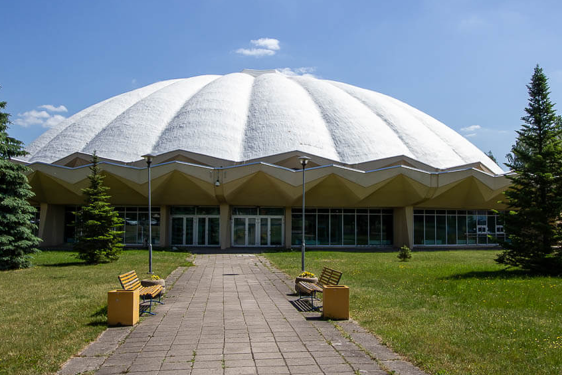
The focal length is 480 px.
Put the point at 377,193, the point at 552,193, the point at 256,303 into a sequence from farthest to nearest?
the point at 377,193 → the point at 552,193 → the point at 256,303

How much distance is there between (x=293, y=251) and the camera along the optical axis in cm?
2824

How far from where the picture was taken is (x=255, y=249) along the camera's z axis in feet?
97.6

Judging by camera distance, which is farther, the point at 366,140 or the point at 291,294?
the point at 366,140

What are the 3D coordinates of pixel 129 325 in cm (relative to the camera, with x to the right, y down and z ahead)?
(-270, 246, 862)

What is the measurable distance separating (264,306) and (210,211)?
20821 mm

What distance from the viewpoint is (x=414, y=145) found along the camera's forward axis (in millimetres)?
33523

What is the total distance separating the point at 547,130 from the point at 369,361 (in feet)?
44.7

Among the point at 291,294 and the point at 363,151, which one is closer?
the point at 291,294

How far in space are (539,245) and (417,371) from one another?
1231 cm

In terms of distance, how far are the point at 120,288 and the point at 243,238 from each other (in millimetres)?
18152

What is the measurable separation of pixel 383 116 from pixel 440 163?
21.8 feet

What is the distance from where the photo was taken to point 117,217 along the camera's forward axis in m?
22.0

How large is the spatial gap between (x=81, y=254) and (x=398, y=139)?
2241 centimetres

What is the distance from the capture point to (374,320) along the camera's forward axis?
8928mm

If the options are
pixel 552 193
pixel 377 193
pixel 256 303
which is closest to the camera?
pixel 256 303

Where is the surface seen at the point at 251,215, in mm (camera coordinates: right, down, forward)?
(-1911, 1770, 30931)

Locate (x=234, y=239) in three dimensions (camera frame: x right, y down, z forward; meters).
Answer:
(-3.00, 3.29, 30.72)

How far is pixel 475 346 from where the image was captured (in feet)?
22.9

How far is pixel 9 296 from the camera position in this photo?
12.4m

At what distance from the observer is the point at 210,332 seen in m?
8.04

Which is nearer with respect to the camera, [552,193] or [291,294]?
[291,294]

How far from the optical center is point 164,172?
88.1 ft
